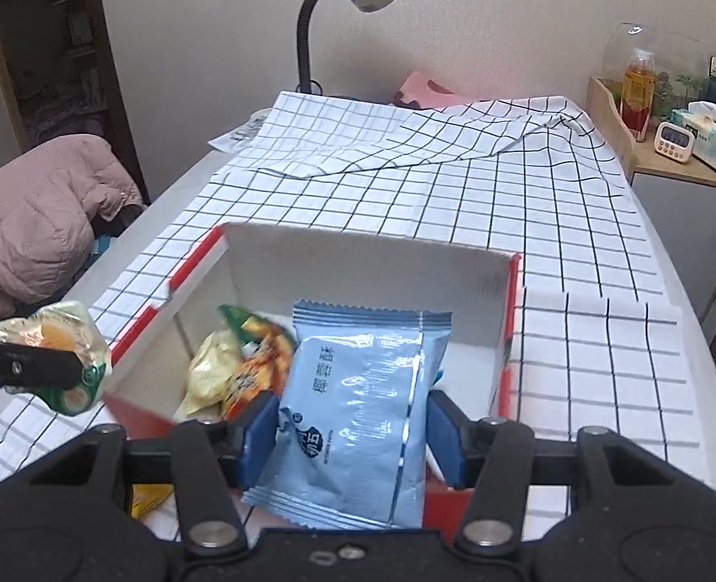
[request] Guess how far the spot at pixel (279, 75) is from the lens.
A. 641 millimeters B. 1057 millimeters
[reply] B
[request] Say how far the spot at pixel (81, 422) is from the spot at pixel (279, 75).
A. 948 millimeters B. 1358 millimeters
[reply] A
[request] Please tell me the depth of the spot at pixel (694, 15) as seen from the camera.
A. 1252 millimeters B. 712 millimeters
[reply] B
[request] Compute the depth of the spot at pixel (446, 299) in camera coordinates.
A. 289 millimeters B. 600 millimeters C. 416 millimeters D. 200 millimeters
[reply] C
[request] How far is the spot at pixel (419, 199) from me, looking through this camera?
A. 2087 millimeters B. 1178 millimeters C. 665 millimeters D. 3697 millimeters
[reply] C
